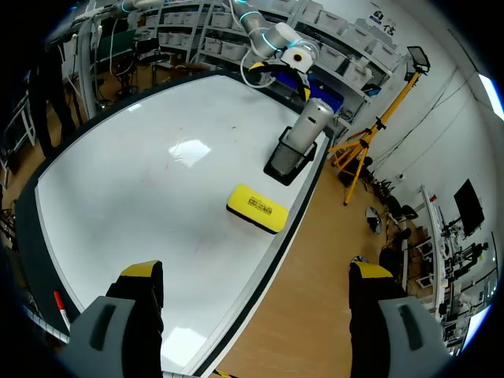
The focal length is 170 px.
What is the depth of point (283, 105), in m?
0.630
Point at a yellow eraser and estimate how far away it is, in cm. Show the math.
Location: (247, 204)
Edge pixels: (231, 194), (284, 224)
Apparent size = √((284 - 231)² + (224 - 194)²) = 61 px
Real size ≈ 11.0 cm
Distance from the camera = focal length · real size / apparent size = 170 · 11.0 / 61 = 30.7 cm
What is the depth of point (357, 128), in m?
1.857
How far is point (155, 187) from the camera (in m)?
0.275
